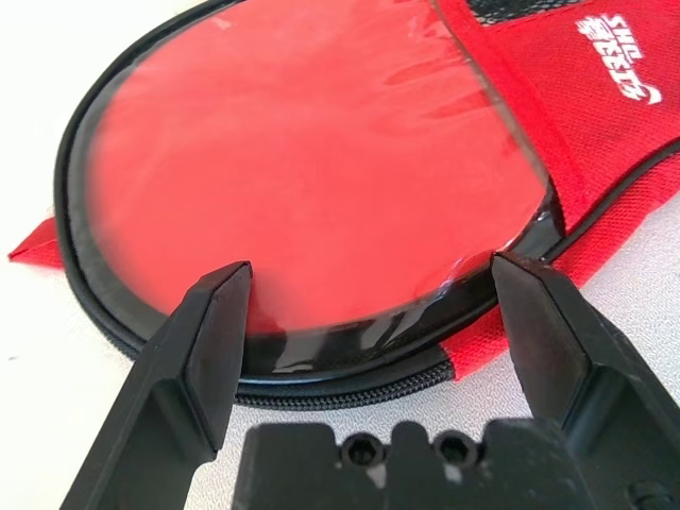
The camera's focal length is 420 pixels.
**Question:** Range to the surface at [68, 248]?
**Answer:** It's 14.9 centimeters away.

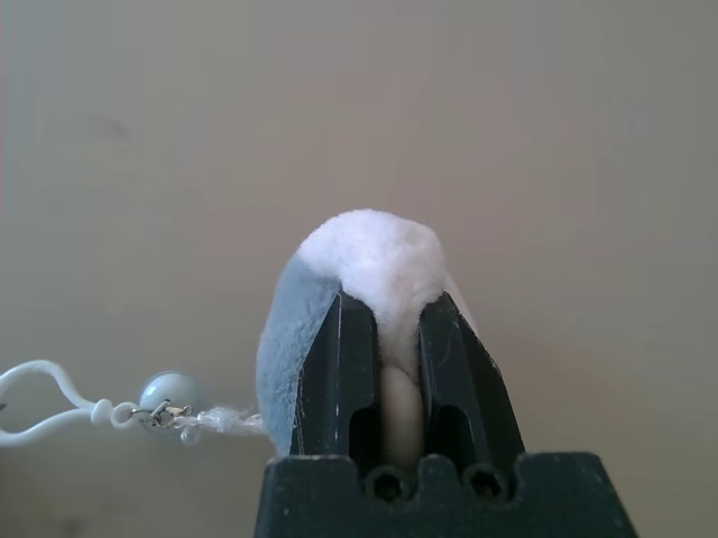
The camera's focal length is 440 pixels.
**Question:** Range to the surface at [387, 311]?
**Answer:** It's 9.8 centimeters away.

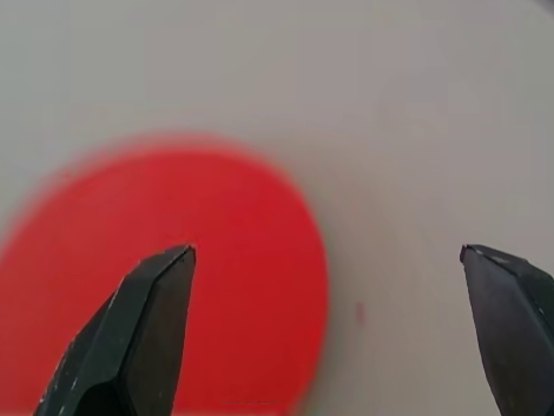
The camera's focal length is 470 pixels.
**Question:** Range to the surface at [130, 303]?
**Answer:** It's 8.9 centimeters away.

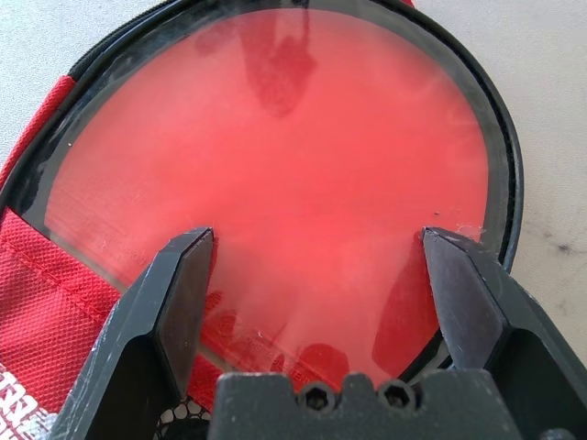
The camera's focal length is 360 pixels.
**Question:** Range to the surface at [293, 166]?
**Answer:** It's 13.8 centimeters away.

